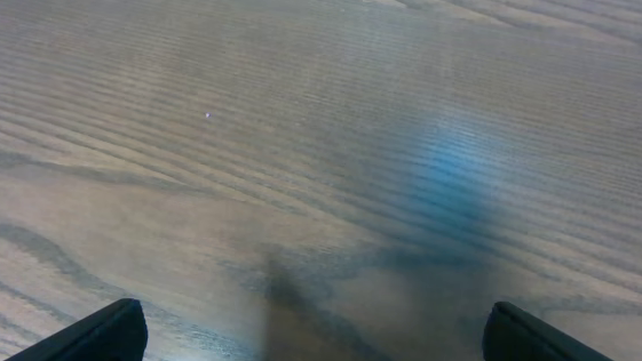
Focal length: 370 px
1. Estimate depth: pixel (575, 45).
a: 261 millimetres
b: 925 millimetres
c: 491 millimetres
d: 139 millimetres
a
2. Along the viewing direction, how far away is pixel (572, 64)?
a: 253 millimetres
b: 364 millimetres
a
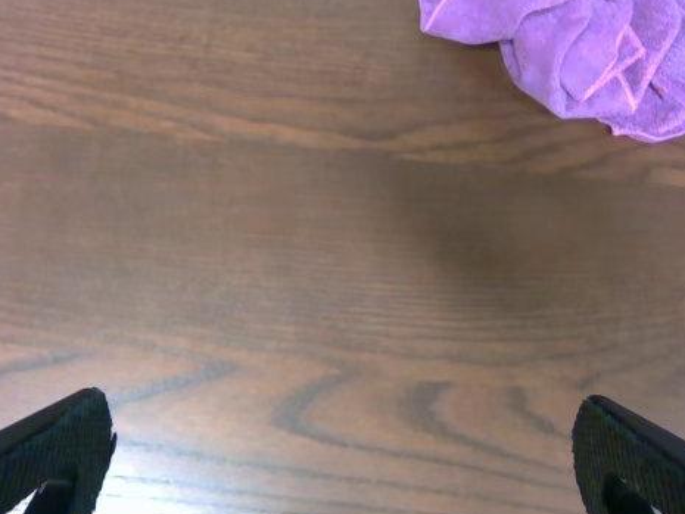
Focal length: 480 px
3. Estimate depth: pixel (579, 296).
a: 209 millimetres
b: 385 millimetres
b
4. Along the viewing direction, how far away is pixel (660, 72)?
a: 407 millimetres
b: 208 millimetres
a
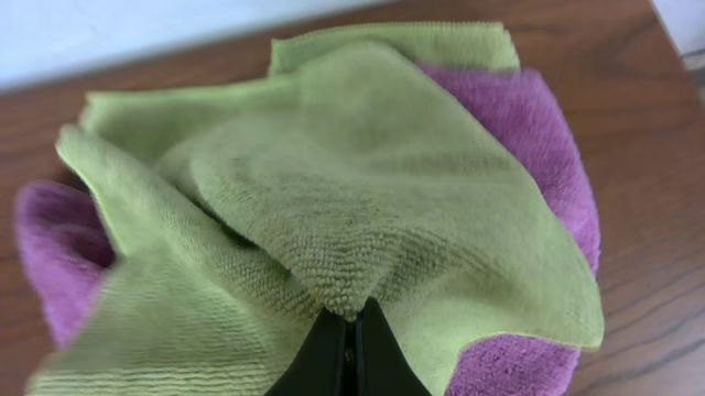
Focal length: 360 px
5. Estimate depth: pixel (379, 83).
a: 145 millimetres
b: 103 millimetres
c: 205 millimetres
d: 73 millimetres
c
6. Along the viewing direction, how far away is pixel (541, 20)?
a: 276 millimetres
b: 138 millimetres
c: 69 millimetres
a
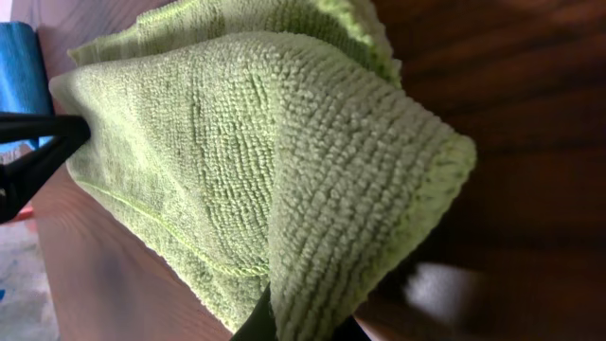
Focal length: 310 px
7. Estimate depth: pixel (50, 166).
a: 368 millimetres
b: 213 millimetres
b
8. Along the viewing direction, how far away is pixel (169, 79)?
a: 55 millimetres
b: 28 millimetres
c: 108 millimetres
c
